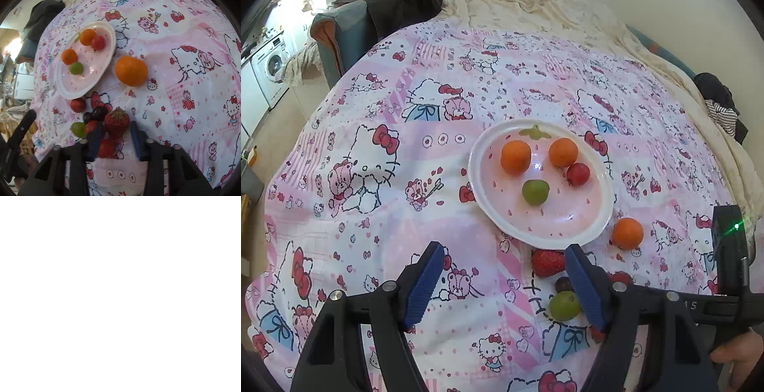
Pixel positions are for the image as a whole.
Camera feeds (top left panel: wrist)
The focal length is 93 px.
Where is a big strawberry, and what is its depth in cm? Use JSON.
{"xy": [116, 123], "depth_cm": 11.1}
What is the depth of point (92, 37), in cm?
16.3
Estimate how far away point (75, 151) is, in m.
0.063
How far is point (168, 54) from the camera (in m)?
0.099
